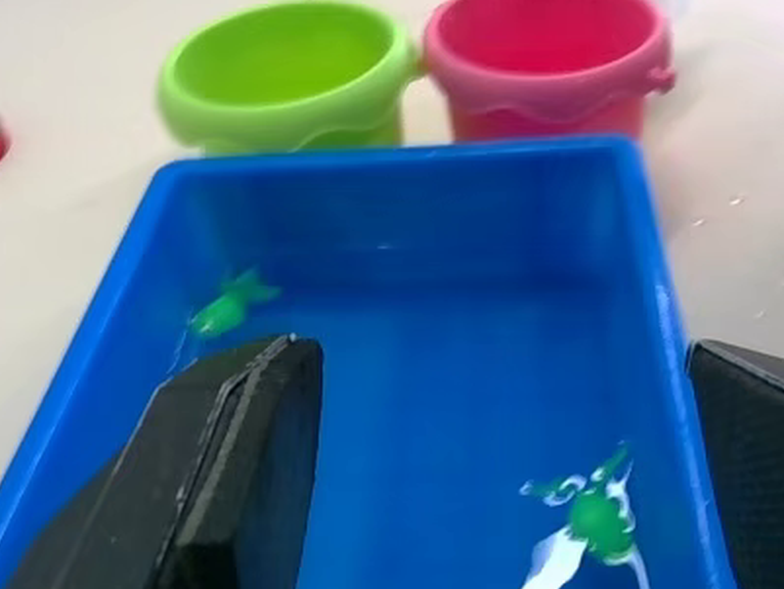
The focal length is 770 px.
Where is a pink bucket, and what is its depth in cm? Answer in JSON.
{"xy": [507, 44], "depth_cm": 39.5}
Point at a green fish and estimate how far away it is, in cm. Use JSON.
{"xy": [223, 316], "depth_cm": 32.7}
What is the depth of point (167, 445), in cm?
6.4
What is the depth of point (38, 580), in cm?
5.5
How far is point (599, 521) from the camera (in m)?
0.25
